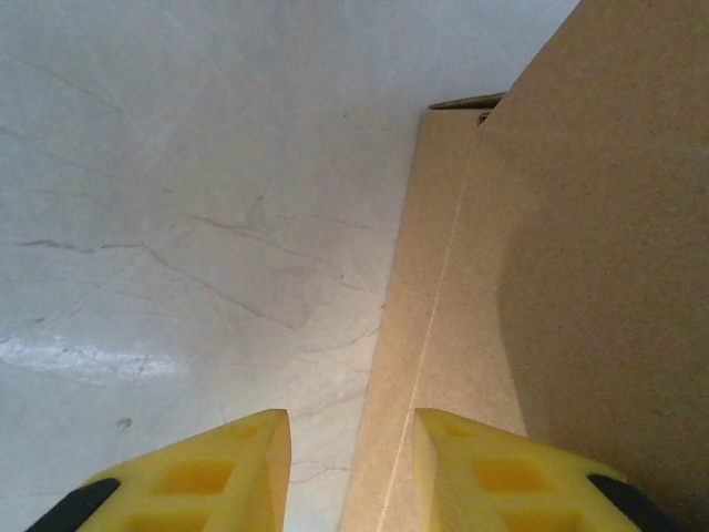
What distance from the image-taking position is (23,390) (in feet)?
0.402

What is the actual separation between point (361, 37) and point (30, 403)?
0.147 metres

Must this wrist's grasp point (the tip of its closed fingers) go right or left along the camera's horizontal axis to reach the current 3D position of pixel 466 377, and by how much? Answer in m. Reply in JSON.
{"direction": "right", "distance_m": 0.030}

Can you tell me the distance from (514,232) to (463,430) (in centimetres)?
4.6

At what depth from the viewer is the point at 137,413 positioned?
142 millimetres

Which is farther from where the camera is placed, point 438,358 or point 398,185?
point 398,185

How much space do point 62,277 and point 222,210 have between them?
0.153 ft

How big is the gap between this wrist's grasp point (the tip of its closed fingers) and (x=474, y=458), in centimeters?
3.1

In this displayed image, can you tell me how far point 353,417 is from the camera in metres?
0.190

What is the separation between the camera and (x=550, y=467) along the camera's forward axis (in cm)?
6.6

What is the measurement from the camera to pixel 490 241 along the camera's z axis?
107 millimetres

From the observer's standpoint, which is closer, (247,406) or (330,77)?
(330,77)

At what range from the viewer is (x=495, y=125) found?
0.112 meters

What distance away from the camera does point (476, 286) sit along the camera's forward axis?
111mm

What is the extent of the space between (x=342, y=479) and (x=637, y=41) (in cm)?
19.3

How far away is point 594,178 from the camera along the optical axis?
81 mm

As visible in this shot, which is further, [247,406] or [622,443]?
[247,406]

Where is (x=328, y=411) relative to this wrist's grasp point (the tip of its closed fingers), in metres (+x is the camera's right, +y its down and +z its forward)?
(-0.009, 0.025, 0.088)

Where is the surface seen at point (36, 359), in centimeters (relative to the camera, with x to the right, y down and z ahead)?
(-8.8, 2.6, 12.1)

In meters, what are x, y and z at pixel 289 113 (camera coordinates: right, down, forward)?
(-0.018, -0.046, 0.131)

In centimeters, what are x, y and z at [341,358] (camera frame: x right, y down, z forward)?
(-0.3, 3.7, 17.5)

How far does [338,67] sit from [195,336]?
0.097 m

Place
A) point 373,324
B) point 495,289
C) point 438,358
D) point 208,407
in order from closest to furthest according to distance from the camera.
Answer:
point 495,289 → point 438,358 → point 208,407 → point 373,324

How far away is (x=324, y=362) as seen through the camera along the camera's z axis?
6.74 inches

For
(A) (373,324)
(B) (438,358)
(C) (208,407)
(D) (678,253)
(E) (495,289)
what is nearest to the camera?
(D) (678,253)

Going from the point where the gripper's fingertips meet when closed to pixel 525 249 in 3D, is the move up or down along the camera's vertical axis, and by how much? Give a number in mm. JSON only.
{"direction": "up", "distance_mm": 39}

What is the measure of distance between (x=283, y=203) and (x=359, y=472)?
0.412 ft
